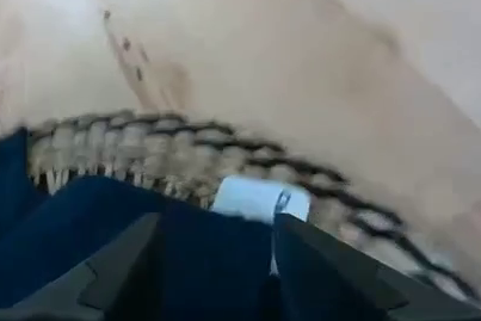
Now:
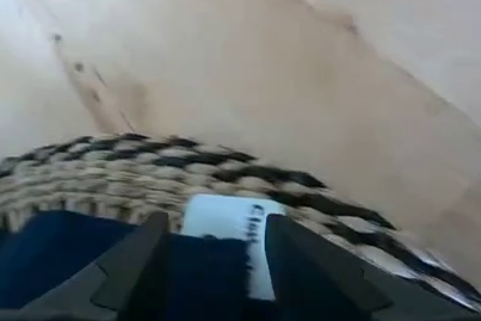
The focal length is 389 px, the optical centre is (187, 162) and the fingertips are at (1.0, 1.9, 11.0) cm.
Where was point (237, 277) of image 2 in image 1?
[261, 257]
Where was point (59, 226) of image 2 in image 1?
[99, 189]
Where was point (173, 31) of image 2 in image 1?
[220, 22]
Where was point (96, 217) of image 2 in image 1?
[132, 186]
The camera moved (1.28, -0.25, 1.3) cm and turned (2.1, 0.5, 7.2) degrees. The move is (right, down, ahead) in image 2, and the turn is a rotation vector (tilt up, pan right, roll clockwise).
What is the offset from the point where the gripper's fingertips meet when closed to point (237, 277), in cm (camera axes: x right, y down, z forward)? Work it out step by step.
In image 1: (261, 257)
Lens distortion: small
With the camera's turn undone = (261, 257) rotated by (-2.1, -0.5, -7.2) degrees = (270, 262)
Disparity in x = 270 - 237 = 33 px
Pixels from centre = 270 - 187 = 83 px
Depth = (focal length × move right - pixels from centre × move ahead) / disparity = (389 × 1.28 - 83 × 1.3) / 33 = (497.92 - 107.9) / 33 = 390.02 / 33 = 11.8 cm
Right of the camera = (x - centre x) × depth / focal length = (237 - 187) × 11.8 / 389 = 1.5 cm
Down from the camera = (y - centre y) × depth / focal length = (277 - 162) × 11.8 / 389 = 3.5 cm
From the fingertips = (right, down, depth) - fingertips = (1.5, 3.5, 11.8) - (1.0, 1.9, 11.0) = (0.5, 1.6, 0.8) cm
Would closing now pinch that exact spot? maybe
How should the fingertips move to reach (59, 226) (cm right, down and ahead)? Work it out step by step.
In image 1: (99, 189)
Lens distortion: small
With the camera's turn undone = (99, 189) rotated by (-2.1, -0.5, -7.2) degrees = (100, 215)
Disparity in x = 100 - 59 = 41 px
Pixels from centre = 100 - 187 = -87 px
Depth = (focal length × move right - pixels from centre × move ahead) / disparity = (389 × 1.28 - (-87) × 1.3) / 41 = (497.92 - (-113.1)) / 41 = 611.02 / 41 = 14.9 cm
Right of the camera = (x - centre x) × depth / focal length = (59 - 187) × 14.9 / 389 = -4.9 cm
Down from the camera = (y - centre y) × depth / focal length = (226 - 162) × 14.9 / 389 = 2.5 cm
From the fingertips = (right, down, depth) - fingertips = (-4.9, 2.5, 14.9) - (1.0, 1.9, 11.0) = (-5.9, 0.6, 3.9) cm
Would closing now pinch that exact spot? no
